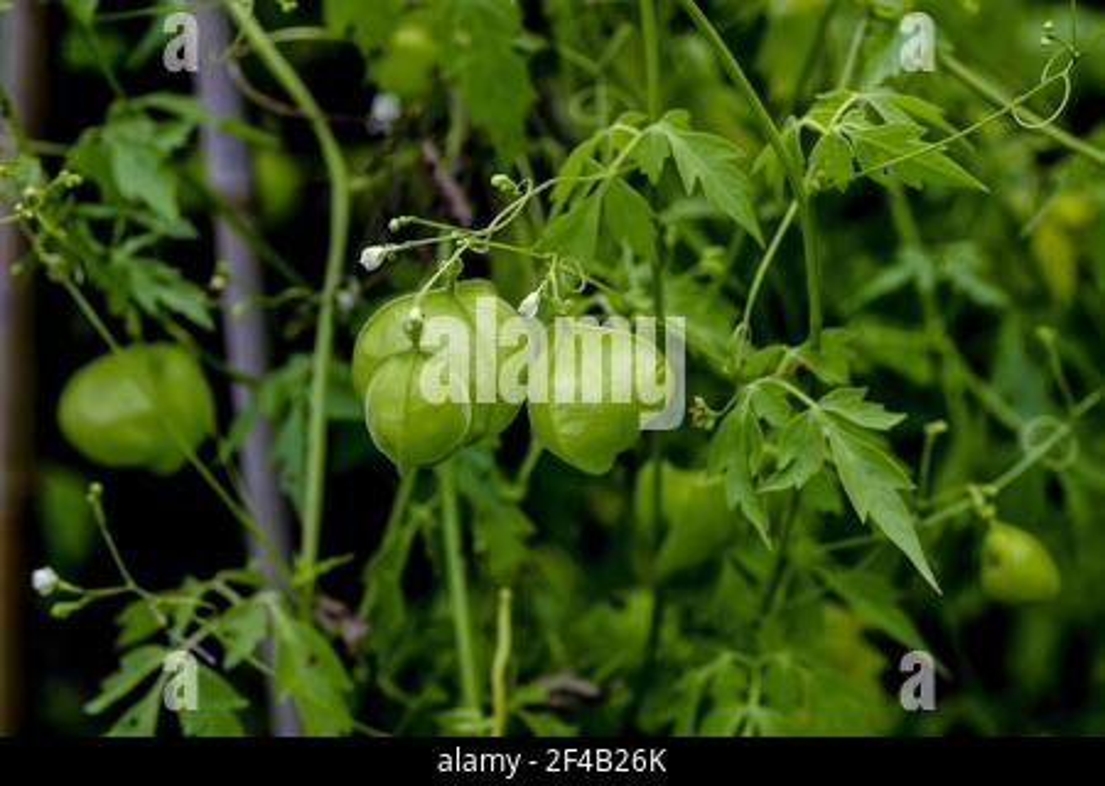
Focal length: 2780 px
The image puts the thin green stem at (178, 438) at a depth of 0.568 m.
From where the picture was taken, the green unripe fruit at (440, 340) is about 0.444 m away.
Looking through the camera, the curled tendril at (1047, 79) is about 0.487 m away.
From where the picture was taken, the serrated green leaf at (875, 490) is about 0.471 m away.
